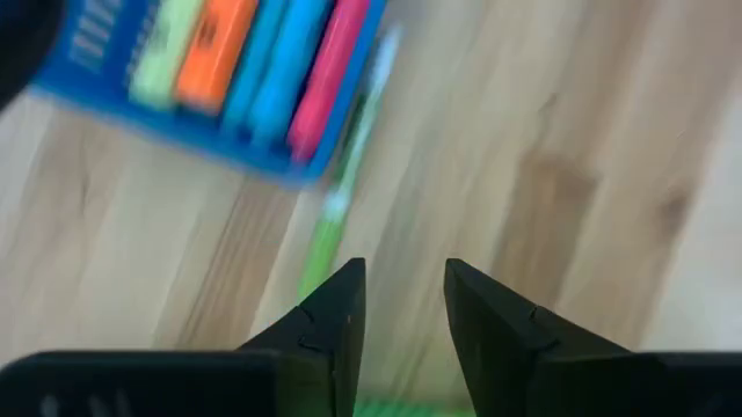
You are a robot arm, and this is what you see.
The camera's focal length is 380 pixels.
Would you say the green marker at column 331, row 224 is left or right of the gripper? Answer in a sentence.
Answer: Compared with the jaws, the green marker at column 331, row 224 is off to the left.
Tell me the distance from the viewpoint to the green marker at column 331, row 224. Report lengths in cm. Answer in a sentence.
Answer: Relative to the camera, the green marker at column 331, row 224 sits at a depth of 17.6 centimetres.
